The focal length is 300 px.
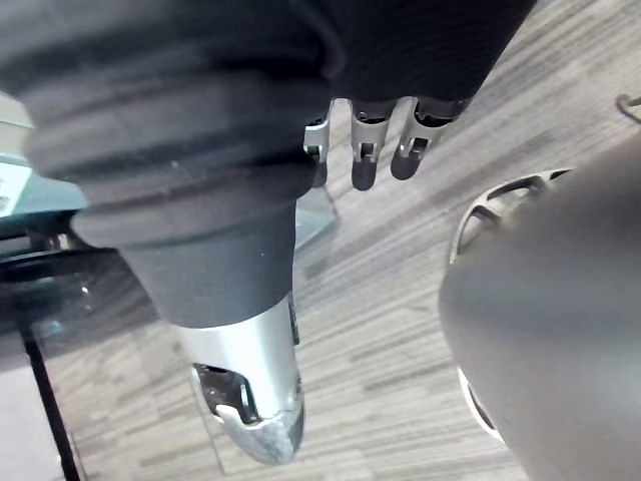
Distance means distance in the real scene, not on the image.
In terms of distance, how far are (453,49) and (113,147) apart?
0.09 metres

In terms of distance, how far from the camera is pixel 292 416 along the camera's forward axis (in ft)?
0.39

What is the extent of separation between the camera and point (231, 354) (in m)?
0.09

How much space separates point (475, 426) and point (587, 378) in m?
0.54

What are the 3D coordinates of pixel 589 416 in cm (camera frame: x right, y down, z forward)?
(10.7, 6.4, 11.3)

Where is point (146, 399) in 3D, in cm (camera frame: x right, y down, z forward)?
(-54.7, 49.5, 99.9)

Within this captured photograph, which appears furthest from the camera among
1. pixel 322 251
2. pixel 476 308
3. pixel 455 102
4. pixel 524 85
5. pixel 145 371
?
pixel 145 371

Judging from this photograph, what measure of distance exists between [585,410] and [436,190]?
48.1cm

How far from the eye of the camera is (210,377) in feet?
0.33

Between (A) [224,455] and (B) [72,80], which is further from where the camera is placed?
(A) [224,455]

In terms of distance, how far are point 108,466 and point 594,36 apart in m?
1.82

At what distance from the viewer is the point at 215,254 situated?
59 millimetres

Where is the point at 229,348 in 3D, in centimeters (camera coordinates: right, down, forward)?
(-2.3, 2.8, 8.5)

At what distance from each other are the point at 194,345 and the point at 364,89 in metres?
0.10

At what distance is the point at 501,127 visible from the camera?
49.7cm

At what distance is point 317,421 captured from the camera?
70.0 centimetres

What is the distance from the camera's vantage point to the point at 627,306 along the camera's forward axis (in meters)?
0.10

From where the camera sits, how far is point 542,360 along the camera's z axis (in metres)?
0.13

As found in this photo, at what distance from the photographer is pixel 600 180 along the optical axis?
0.465ft

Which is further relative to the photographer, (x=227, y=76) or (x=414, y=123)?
(x=414, y=123)

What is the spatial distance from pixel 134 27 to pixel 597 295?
6.30 inches

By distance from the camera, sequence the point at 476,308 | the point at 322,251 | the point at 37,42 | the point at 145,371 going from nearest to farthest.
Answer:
the point at 37,42 → the point at 476,308 → the point at 322,251 → the point at 145,371

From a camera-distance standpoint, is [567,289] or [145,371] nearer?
[567,289]
